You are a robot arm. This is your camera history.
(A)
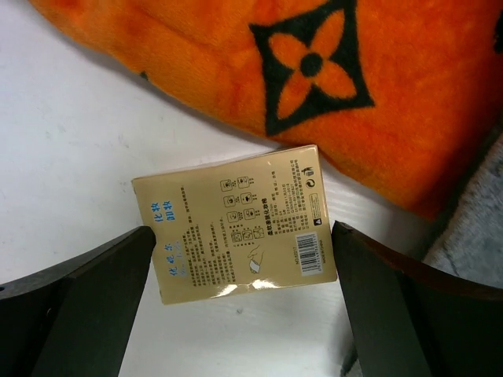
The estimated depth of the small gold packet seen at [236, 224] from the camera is 6 in.
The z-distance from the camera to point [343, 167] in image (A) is 6 in.
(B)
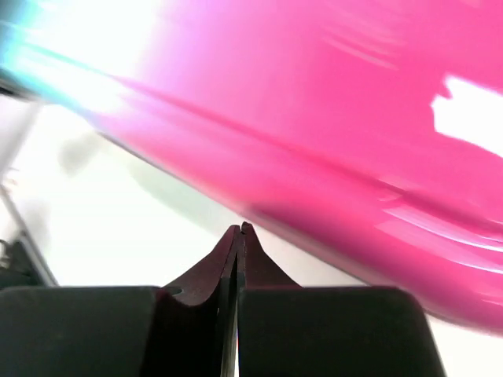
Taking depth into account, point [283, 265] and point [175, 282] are 10 in apart.
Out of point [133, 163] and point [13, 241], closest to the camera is point [133, 163].
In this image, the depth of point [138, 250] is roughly 16 in.
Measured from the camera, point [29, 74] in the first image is 7 in away.
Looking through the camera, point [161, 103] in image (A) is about 7 in away.
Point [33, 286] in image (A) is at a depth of 3 in.
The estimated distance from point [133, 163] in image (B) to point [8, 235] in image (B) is 13 in.
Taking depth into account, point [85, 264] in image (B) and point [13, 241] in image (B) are 8 in apart.
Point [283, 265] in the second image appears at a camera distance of 13 in.
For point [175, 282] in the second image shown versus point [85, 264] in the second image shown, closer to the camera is point [175, 282] in the second image shown.
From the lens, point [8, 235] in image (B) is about 23 in away.
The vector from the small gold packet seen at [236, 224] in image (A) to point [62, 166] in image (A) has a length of 4 in.
